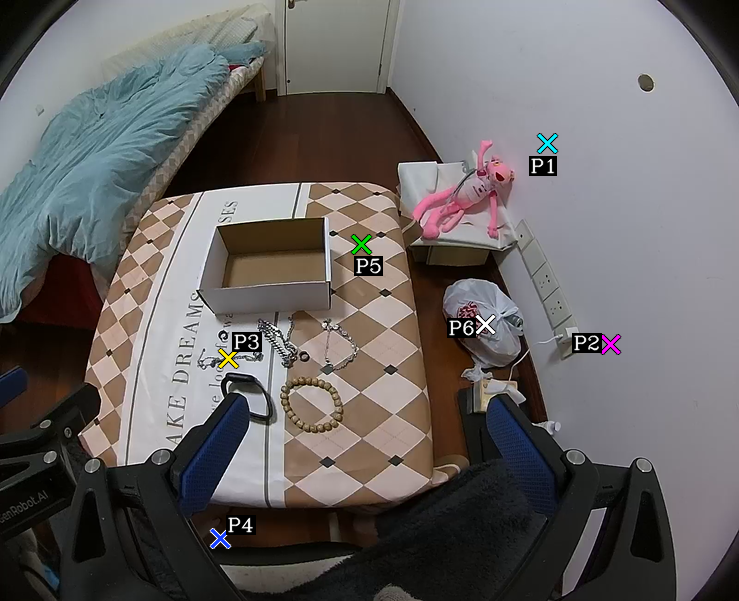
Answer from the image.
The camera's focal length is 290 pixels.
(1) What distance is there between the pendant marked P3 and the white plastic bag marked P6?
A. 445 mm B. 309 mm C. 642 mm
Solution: C
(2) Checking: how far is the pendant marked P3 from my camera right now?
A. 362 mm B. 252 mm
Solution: A
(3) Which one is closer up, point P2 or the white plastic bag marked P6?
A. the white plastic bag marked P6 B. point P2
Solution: B
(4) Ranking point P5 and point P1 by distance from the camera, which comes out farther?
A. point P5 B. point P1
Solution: B
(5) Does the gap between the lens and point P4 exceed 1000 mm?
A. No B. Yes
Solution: A
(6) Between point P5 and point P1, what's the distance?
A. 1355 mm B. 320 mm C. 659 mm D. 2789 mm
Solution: C
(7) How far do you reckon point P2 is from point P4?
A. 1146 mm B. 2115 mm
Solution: A
